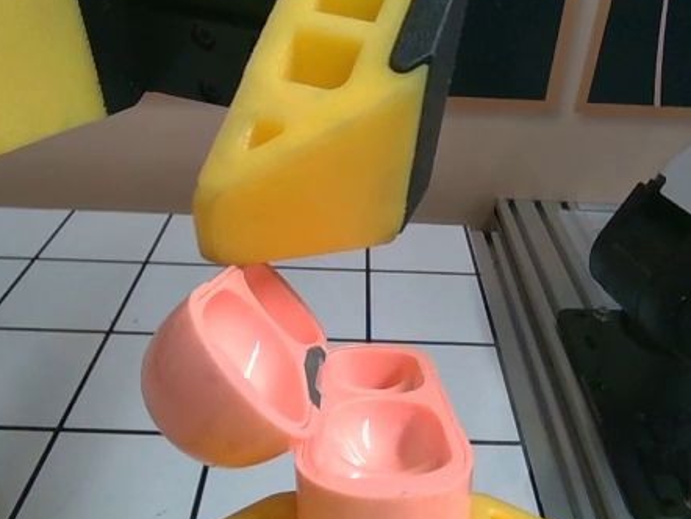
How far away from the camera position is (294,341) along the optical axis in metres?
0.086

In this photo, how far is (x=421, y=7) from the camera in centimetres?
9.6

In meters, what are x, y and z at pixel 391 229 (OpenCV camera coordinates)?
(0.008, -0.005, 0.110)

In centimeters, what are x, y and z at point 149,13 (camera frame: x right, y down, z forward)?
(-4.8, -6.0, 15.7)

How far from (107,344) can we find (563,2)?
505mm

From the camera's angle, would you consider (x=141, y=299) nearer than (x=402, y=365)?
No

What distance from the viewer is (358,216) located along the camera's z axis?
103 millimetres

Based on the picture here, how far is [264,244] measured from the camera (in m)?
0.096

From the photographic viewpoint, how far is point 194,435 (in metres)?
0.075

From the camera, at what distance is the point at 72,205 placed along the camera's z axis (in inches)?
27.78

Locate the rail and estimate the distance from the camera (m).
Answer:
(613, 488), 0.361 m

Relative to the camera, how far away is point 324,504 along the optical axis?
0.215 feet

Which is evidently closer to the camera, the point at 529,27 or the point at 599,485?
the point at 599,485

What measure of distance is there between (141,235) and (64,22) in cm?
48.9

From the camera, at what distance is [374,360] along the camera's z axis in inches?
3.76

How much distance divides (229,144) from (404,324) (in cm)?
41.8

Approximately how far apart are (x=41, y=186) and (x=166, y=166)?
0.475 ft

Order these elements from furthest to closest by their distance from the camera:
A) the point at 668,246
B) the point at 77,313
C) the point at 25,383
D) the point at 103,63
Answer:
the point at 77,313 > the point at 25,383 > the point at 668,246 > the point at 103,63
